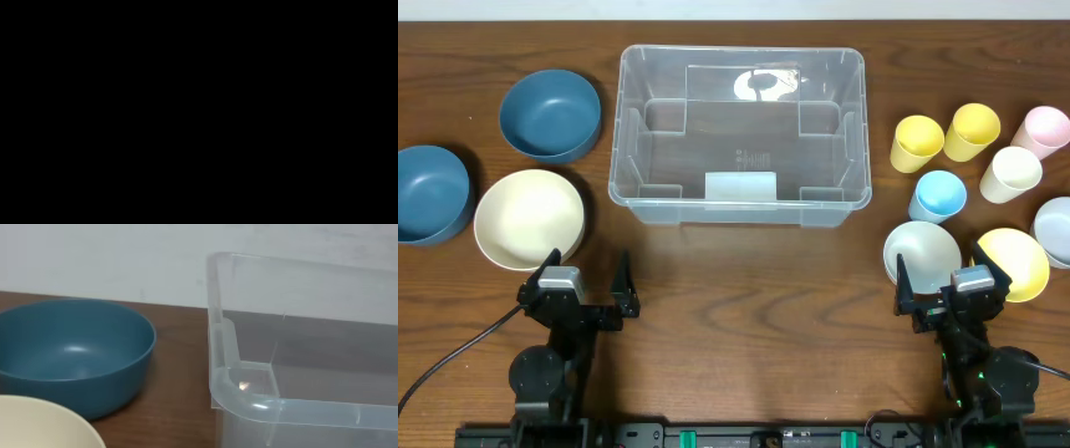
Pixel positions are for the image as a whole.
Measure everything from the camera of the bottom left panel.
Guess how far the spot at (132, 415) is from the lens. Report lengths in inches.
Approximately 14 inches
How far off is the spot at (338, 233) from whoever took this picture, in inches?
Approximately 21 inches
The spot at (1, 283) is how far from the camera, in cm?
Approximately 59 centimetres
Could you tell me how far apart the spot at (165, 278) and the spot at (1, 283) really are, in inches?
Approximately 10 inches
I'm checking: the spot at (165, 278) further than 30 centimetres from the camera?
Yep
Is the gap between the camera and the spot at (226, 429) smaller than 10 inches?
Yep
